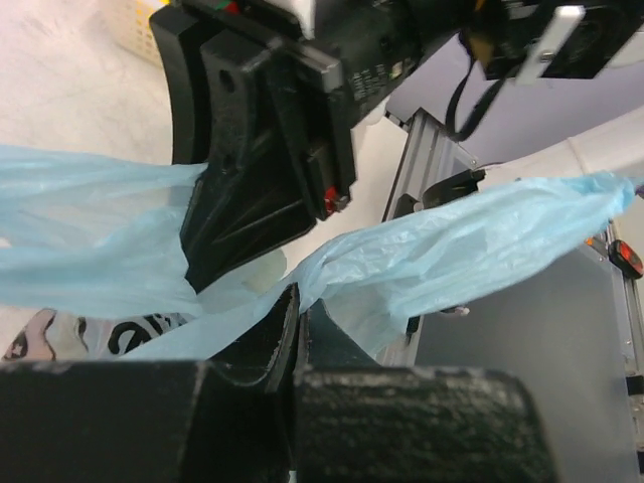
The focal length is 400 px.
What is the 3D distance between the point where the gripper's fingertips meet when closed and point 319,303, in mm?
29

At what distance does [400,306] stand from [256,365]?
7.3 cm

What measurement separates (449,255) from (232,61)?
0.307 feet

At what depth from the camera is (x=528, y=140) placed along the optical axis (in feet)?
2.178

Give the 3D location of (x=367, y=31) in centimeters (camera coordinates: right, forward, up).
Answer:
(2.0, 16.0, 8.7)

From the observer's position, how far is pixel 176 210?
164mm

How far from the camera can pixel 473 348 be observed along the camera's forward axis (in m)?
0.518

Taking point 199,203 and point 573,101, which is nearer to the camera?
point 199,203

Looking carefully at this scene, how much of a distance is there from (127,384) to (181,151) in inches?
6.06

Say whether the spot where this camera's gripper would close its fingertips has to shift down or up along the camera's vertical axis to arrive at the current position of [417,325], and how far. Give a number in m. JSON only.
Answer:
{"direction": "down", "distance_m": 0.081}

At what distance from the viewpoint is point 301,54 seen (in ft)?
0.415

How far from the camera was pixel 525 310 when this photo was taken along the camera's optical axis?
60.4 cm

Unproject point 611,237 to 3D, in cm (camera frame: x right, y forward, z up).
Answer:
(63.8, 85.6, 1.8)

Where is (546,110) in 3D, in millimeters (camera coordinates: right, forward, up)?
(357, 615, 213)

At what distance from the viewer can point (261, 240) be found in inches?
7.72

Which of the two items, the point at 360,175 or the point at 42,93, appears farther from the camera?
the point at 360,175

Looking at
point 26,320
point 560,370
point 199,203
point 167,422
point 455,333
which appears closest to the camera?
point 167,422

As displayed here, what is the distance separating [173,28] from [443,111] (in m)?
0.627

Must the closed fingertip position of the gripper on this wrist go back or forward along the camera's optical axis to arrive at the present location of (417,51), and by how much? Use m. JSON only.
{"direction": "forward", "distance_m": 0.031}

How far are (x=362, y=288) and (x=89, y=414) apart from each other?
11.0cm

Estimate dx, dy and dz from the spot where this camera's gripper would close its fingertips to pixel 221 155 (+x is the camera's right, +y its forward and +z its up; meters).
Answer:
(-0.032, 0.001, 0.052)

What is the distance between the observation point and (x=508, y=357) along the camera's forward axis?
21.37 inches

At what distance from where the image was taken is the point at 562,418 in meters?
0.545

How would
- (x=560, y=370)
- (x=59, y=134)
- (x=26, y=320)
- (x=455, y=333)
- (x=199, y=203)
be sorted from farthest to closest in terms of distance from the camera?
1. (x=560, y=370)
2. (x=455, y=333)
3. (x=59, y=134)
4. (x=26, y=320)
5. (x=199, y=203)

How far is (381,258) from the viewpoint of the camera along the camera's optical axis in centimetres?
13.5

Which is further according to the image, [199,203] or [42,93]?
[42,93]

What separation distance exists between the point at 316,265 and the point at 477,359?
45.6 centimetres
